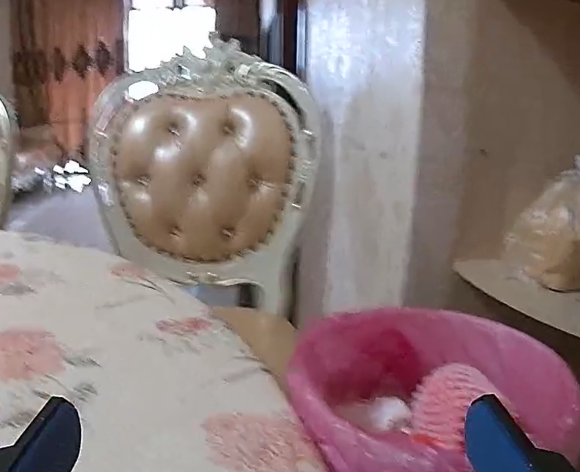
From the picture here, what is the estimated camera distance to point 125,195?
1.056 meters

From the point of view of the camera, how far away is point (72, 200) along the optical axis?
4.220 meters

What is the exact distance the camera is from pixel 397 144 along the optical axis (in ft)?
2.047

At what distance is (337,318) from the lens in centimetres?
42.7

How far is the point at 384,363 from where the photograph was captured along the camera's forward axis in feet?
1.550

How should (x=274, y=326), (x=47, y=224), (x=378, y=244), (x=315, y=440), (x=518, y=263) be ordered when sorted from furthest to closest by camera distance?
(x=47, y=224)
(x=274, y=326)
(x=378, y=244)
(x=518, y=263)
(x=315, y=440)

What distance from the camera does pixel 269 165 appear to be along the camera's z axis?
105.5 cm

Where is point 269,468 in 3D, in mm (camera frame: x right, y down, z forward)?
(-12, 146, 274)

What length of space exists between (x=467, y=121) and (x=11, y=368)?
0.550 meters

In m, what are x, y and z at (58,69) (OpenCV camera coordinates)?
(-2.707, -2.026, 4.930)

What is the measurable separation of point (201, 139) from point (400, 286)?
0.616 meters

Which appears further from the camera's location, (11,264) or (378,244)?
(378,244)

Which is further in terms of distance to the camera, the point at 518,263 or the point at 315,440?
the point at 518,263

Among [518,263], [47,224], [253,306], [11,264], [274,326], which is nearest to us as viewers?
[518,263]

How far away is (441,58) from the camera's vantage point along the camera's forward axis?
20.30 inches

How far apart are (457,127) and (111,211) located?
0.818 metres

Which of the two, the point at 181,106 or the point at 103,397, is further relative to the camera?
the point at 181,106

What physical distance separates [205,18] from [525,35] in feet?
17.149

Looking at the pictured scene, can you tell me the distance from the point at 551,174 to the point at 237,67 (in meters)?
0.770

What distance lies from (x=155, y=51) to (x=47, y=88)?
1382 millimetres

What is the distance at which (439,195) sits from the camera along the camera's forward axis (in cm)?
56.5

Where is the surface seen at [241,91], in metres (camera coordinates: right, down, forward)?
(-0.110, -0.335, 1.065)

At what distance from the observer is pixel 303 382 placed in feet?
1.112
